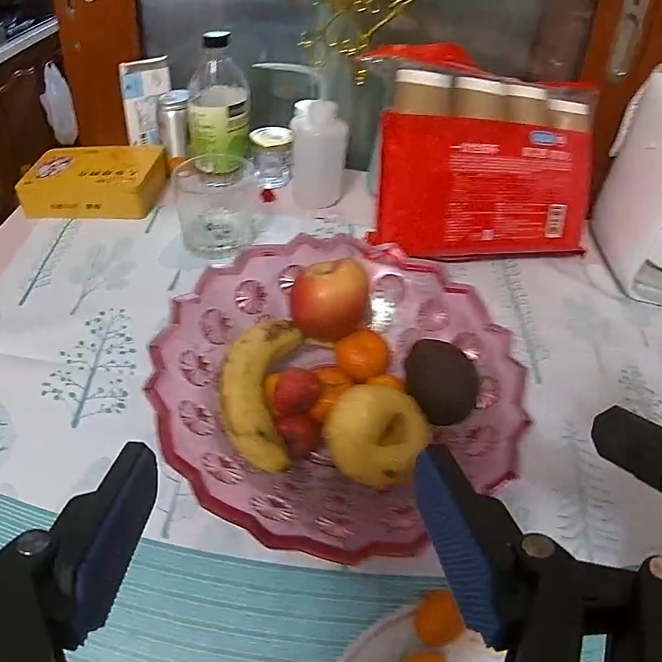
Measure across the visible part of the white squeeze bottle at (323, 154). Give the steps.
Actual span ≈ 6.3 cm
Edges: (292, 154), (346, 154)
Span in the image = 346 - 292 = 54 px
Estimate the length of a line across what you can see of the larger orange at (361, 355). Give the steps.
Actual span ≈ 4.2 cm
Edges: (340, 366), (386, 343)
Span in the image = √((386 - 340)² + (366 - 343)²) = 51 px
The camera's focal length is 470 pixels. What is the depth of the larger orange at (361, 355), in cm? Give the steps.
Distance = focal length × actual span / span in the image = 470 × 4.2 / 51 = 38.7 cm
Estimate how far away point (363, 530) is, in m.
0.257
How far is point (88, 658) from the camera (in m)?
0.238
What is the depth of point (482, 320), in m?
0.356
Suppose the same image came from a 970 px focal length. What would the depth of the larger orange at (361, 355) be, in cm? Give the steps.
Distance = focal length × actual span / span in the image = 970 × 4.2 / 51 = 79.9 cm
